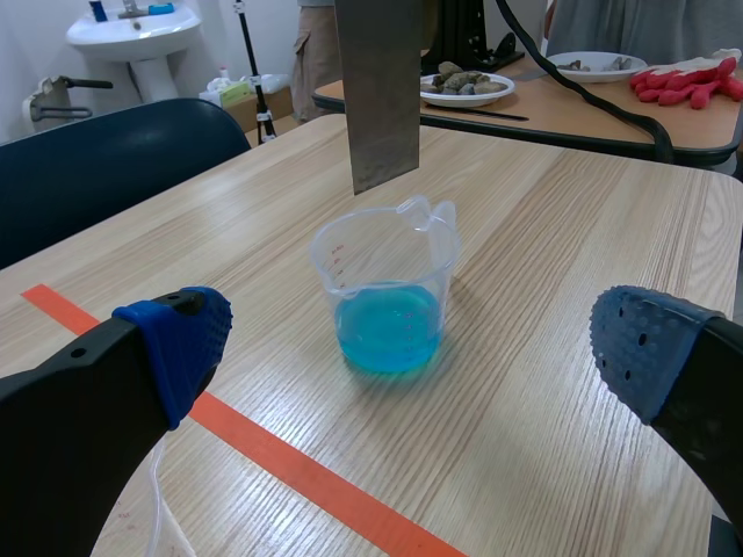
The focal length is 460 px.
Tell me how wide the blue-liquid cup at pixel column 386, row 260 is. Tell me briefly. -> Roughly 7.6 cm.
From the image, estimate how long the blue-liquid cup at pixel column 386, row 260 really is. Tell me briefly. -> 11.2 cm or so.
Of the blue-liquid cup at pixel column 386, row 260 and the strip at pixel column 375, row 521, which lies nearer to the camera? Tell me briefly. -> Should be the strip.
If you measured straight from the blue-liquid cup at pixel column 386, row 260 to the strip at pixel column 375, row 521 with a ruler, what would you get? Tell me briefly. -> About 17.7 cm apart.
